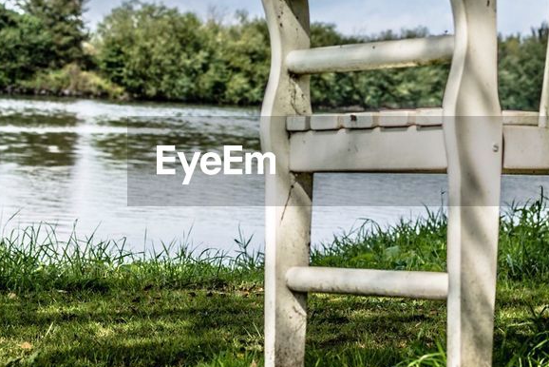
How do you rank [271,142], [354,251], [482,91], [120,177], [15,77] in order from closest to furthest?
1. [482,91]
2. [271,142]
3. [354,251]
4. [120,177]
5. [15,77]

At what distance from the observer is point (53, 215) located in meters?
11.1

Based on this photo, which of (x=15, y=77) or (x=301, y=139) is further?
(x=15, y=77)

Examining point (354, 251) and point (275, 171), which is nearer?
point (275, 171)

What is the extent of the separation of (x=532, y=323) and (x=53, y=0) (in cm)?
5146

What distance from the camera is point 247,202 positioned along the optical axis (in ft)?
42.8

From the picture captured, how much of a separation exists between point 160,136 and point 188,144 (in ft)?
8.16

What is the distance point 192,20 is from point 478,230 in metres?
45.8

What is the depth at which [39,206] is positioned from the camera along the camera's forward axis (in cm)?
1169

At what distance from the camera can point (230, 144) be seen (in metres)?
22.6

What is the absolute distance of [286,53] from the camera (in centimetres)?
324

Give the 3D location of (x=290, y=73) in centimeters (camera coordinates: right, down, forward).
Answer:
(5, -32, 323)

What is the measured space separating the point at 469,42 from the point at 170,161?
15.4 meters

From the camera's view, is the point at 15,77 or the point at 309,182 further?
the point at 15,77

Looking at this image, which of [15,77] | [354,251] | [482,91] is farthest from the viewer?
[15,77]

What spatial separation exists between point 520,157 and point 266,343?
0.96 metres

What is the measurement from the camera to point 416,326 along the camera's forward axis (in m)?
4.85

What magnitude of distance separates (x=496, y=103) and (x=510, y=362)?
811 mm

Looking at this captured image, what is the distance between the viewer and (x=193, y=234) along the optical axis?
10.2 metres

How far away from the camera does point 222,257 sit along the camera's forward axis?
7.57m

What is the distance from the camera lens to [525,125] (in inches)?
111

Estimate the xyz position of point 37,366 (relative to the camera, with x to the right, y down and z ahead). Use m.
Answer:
(-0.83, 0.64, 3.93)

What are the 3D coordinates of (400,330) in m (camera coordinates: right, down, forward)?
(0.54, 0.63, 4.77)
